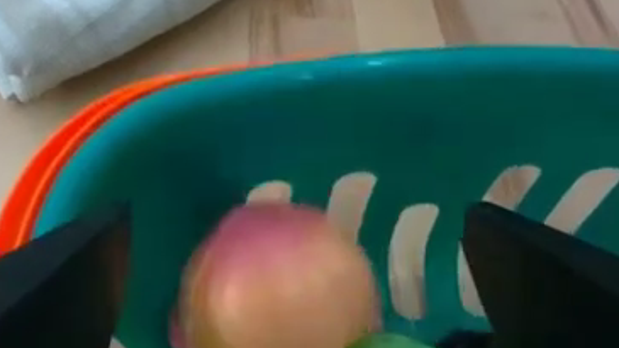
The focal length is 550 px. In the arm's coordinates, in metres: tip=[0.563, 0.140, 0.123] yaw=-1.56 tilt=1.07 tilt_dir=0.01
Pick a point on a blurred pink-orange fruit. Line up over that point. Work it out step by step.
Blurred pink-orange fruit: at (272, 297)
Spot straight below the gripper: (291, 301)
Error right in the picture ≈ -0.005 m
Error up in the picture ≈ 0.000 m
Picture right, in the arm's axes = (cos(yaw), sin(yaw)) = (cos(-1.56), sin(-1.56)) = (0.011, -1.000)
Picture up, in the arm's axes = (-sin(yaw), cos(yaw)) = (1.000, 0.011)
Move = error right × picture right + error up × picture up = -0.005 × (0.011, -1.000) + 0.000 × (1.000, 0.011) = (0.000, 0.005) m
New position = tip + move = (0.563, 0.140) + (0.000, 0.005) = (0.563, 0.145) m
Length of the move = √(0.000² + 0.005²) = 0.005 m
Already lined up (within 0.02 m)? 0.005 < 0.02, so yes
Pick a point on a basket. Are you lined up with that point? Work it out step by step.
Basket: at (585, 157)
Spot straight below the gripper: (291, 301)
Error right in the picture ≈ 0.090 m
Error up in the picture ≈ 0.045 m
Picture right, in the arm's axes = (cos(yaw), sin(yaw)) = (cos(-1.56), sin(-1.56)) = (0.011, -1.000)
Picture up, in the arm's axes = (-sin(yaw), cos(yaw)) = (1.000, 0.011)
Move = error right × picture right + error up × picture up = 0.090 × (0.011, -1.000) + 0.045 × (1.000, 0.011) = (0.046, -0.090) m
New position = tip + move = (0.563, 0.140) + (0.046, -0.090) = (0.609, 0.050) m
Length of the move = √(0.046² + (-0.090)²) = 0.101 m
Lined up (within 0.02 m)? 0.101 ≥ 0.02, so no
